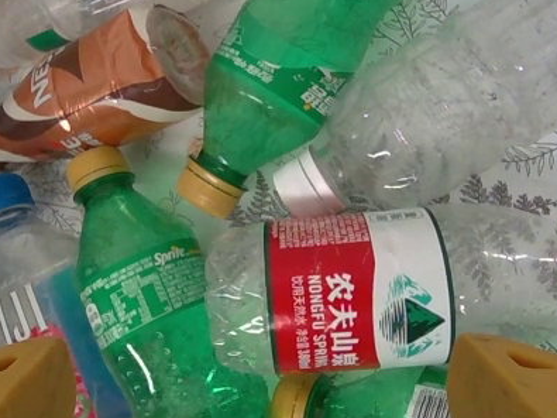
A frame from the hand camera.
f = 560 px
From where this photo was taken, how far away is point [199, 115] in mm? about 302mm
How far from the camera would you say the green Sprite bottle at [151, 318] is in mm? about 236mm
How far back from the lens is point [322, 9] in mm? about 232mm
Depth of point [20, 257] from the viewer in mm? about 273mm
